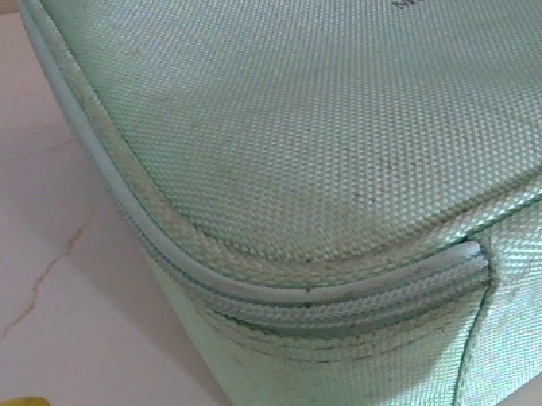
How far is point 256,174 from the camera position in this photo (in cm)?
11.1

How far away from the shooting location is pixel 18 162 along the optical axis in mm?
278

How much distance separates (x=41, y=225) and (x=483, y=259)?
0.203m

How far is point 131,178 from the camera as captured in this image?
0.385 ft

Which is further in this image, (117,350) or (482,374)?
(117,350)

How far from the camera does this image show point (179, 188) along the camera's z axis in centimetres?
11.1

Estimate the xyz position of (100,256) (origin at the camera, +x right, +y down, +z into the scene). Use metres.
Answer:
(-0.070, 0.022, 0.224)

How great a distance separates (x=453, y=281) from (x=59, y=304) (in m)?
0.164

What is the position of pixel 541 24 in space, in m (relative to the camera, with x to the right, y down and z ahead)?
(0.076, -0.050, 0.144)

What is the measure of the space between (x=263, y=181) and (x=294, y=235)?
0.016 meters

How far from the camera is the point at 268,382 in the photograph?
114mm

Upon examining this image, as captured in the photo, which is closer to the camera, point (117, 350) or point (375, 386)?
point (375, 386)

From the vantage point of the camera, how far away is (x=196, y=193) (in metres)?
0.109

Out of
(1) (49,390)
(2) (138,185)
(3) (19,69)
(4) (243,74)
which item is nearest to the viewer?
(2) (138,185)

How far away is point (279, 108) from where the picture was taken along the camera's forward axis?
0.127 m

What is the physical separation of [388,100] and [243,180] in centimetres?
4.1

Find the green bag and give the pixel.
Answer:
(353, 171)

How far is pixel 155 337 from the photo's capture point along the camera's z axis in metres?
0.193
